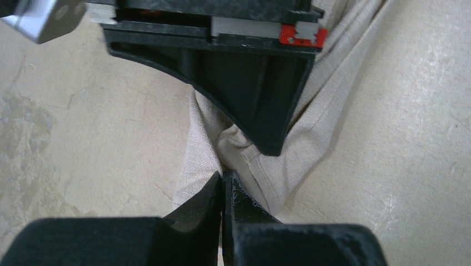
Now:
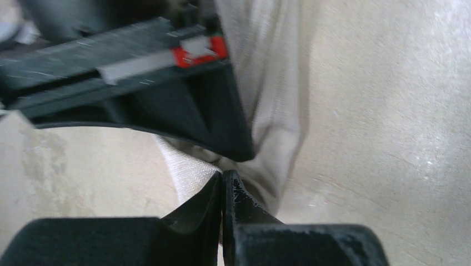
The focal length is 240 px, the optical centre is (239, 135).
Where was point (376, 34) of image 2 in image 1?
[376, 91]
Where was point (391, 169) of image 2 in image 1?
[369, 207]
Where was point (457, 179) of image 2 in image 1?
[420, 225]
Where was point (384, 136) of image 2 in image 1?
[368, 176]
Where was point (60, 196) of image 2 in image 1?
[28, 175]
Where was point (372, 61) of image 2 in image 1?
[369, 112]
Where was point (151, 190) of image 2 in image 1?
[137, 187]
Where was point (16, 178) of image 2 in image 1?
out of view
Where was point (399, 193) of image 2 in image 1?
[372, 229]
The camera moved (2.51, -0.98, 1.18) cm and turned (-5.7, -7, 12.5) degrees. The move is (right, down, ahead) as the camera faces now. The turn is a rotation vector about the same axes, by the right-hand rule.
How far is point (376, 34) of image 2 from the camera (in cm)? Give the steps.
In image 1: (376, 91)
Lens distortion: small
Without the rotation = (376, 91) rotated by (5.7, 7, -12.5) degrees = (406, 26)
Disparity in x = 406 − 376 = 30 px
Pixels from centre = 406 − 239 = 167 px
Depth = (focal length × move right − pixels from centre × move ahead) ÷ disparity = (240 × 2.51 − 167 × 1.18) ÷ 30 = (602.4 − 197.06) ÷ 30 = 405.34 ÷ 30 = 13.5 cm
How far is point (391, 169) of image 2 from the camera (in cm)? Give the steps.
In image 1: (369, 207)
Lens distortion: small
Without the rotation = (369, 207) rotated by (5.7, 7, -12.5) degrees = (418, 152)
Disparity in x = 418 − 391 = 27 px
Pixels from centre = 418 − 239 = 179 px
Depth = (focal length × move right − pixels from centre × move ahead) ÷ disparity = (240 × 2.51 − 179 × 1.18) ÷ 27 = (602.4 − 211.22) ÷ 27 = 391.18 ÷ 27 = 14.5 cm
